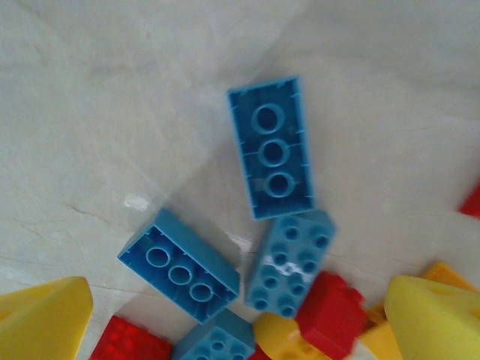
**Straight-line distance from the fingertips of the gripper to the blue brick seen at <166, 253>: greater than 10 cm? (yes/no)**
No.

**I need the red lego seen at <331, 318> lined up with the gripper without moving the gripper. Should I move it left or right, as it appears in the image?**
Left.

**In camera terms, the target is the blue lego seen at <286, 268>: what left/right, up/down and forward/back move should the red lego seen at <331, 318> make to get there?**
Left by 2.6 cm / up by 3.0 cm / back by 0.5 cm.

